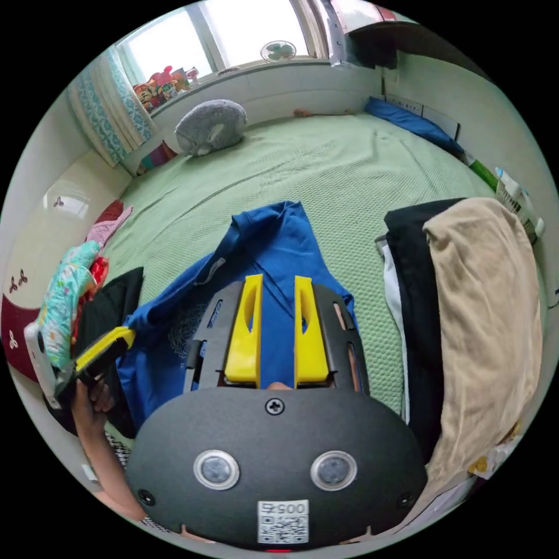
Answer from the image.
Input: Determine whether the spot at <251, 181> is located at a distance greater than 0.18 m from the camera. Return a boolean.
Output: true
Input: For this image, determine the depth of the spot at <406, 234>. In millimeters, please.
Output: 176
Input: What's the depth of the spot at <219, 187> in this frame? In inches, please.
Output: 18.8
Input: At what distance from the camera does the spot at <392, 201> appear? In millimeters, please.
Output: 292
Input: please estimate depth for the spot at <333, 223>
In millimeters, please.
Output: 301
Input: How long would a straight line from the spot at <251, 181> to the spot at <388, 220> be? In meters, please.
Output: 0.419
